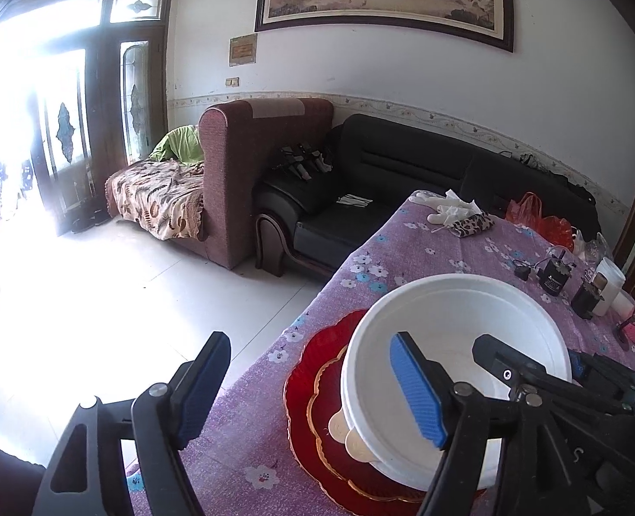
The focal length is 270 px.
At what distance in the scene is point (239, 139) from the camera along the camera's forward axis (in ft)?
3.533

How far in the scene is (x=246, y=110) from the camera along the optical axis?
103.9cm

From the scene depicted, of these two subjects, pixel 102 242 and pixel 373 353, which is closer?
pixel 373 353

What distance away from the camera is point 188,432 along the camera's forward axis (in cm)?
6.0

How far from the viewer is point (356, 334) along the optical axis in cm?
16.1

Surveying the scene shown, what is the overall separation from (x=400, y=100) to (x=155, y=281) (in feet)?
6.329

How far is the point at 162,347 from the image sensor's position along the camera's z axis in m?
1.039

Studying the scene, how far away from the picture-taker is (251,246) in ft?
4.985

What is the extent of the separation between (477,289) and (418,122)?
1.685m

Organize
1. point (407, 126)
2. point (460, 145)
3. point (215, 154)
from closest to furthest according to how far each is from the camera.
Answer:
point (215, 154) < point (460, 145) < point (407, 126)

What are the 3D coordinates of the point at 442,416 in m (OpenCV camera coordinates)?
(0.037, 0.046, 0.061)

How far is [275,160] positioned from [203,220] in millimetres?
506

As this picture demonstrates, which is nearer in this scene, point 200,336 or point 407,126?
point 200,336

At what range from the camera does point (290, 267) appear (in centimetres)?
146.5

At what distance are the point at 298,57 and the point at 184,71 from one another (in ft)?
4.827

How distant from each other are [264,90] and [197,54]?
1038 millimetres

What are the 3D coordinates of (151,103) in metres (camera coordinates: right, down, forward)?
(-1.829, -1.738, 2.163)

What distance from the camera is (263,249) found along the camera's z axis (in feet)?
4.877

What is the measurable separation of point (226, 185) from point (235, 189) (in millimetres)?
59

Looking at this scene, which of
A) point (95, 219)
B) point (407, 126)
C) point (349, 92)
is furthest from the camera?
point (95, 219)

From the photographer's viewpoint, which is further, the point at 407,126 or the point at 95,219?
the point at 95,219

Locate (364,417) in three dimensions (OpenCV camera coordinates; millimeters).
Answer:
(25, 82, 119)

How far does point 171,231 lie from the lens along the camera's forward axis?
1.479 metres
